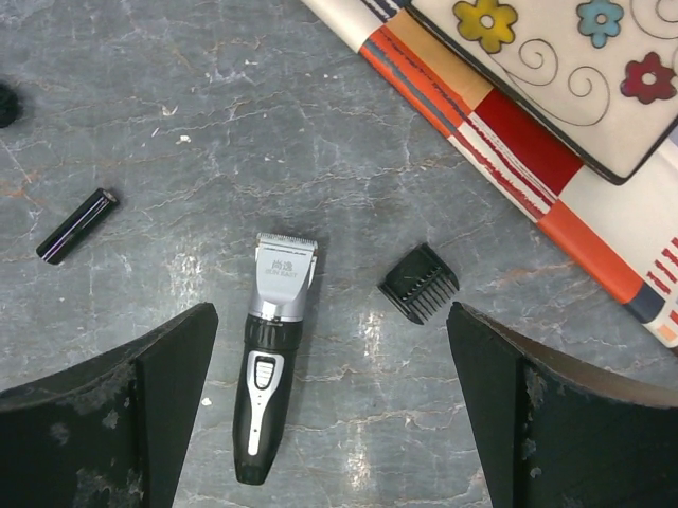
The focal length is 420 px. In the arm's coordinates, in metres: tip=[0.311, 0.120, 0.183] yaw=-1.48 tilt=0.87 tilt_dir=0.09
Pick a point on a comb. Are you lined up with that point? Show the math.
Comb: pixel (422, 283)
Spot straight below the gripper: (333, 283)
Offset right in the picture ≈ 0.066 m
Offset up in the picture ≈ 0.001 m
Picture right, in the arm's axes = (cos(yaw), sin(yaw)) = (cos(-1.48), sin(-1.48)) = (0.091, -0.996)
Picture up, in the arm's axes = (-sin(yaw), cos(yaw)) = (0.996, 0.091)
Move = offset right × picture right + offset up × picture up = 0.066 × (0.091, -0.996) + 0.001 × (0.996, 0.091) = (0.007, -0.066) m
Goal = tip + move = (0.311, 0.120) + (0.007, -0.066) = (0.318, 0.054) m
Distance to move = √(0.007² + (-0.066)²) = 0.066 m
Lined up (within 0.02 m)? 0.066 ≥ 0.02, so no
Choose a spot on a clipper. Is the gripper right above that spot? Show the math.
Clipper: pixel (286, 258)
Spot straight below the gripper: (333, 283)
Offset right in the picture ≈ -0.032 m
Offset up in the picture ≈ 0.020 m
Picture right, in the arm's axes = (cos(yaw), sin(yaw)) = (cos(-1.48), sin(-1.48)) = (0.091, -0.996)
Picture up, in the arm's axes = (-sin(yaw), cos(yaw)) = (0.996, 0.091)
Move = offset right × picture right + offset up × picture up = -0.032 × (0.091, -0.996) + 0.020 × (0.996, 0.091) = (0.017, 0.034) m
Goal = tip + move = (0.311, 0.120) + (0.017, 0.034) = (0.328, 0.154) m
Distance to move = √(0.017² + 0.034²) = 0.038 m
Lined up (within 0.02 m)? 0.038 ≥ 0.02, so no
